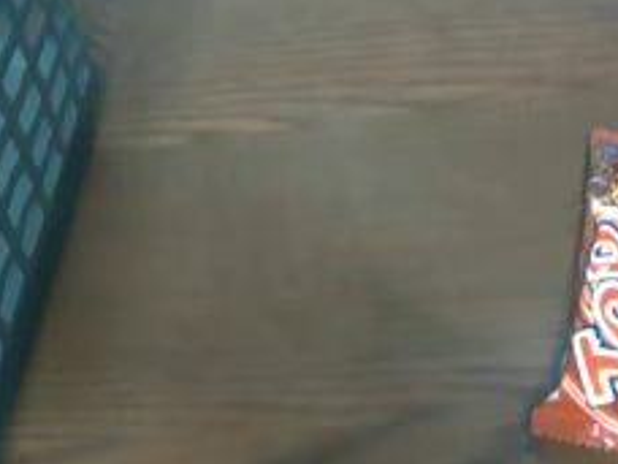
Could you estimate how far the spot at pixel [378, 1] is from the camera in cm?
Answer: 57.4 cm
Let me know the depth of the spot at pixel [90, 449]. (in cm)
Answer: 42.1 cm
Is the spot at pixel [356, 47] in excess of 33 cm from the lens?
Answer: Yes
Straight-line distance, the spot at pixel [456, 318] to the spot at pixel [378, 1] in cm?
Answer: 24.5 cm
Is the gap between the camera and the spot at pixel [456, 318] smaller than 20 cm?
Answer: No
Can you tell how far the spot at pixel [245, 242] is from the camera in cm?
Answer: 47.5 cm
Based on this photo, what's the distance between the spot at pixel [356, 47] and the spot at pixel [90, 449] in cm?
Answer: 28.4 cm
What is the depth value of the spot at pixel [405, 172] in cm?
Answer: 48.4 cm
